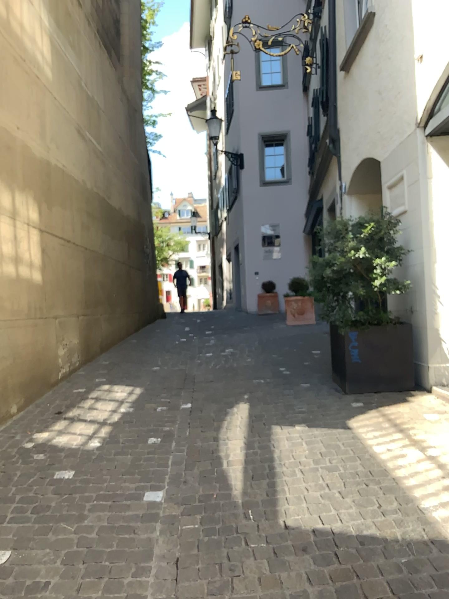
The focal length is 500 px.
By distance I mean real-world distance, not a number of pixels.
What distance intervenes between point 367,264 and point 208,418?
192 cm

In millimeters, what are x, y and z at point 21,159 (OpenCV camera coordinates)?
(-1895, -1285, 4660)

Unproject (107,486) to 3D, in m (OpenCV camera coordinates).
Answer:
(-0.69, 1.10, 2.93)

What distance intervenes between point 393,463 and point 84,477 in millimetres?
1861

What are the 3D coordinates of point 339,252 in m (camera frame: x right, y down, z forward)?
(1.06, -0.42, 4.67)

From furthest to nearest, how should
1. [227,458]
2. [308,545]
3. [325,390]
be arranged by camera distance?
[325,390]
[227,458]
[308,545]

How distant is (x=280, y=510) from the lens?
257 cm

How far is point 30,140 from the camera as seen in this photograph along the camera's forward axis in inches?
194

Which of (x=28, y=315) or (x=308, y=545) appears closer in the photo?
(x=308, y=545)

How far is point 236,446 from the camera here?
345 cm

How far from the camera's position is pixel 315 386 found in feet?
15.5

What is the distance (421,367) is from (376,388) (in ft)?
1.90

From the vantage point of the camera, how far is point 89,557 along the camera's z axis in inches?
89.0

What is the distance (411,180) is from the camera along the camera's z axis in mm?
4691

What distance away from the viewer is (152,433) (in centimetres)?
380

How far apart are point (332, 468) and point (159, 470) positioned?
3.50 feet

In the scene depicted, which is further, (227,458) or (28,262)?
(28,262)

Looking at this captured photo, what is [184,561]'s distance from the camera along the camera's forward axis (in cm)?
221

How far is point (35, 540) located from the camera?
2.39 metres

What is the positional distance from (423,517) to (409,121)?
12.0 ft

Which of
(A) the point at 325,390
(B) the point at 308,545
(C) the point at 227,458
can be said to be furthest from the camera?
(A) the point at 325,390

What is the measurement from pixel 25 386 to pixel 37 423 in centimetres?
60
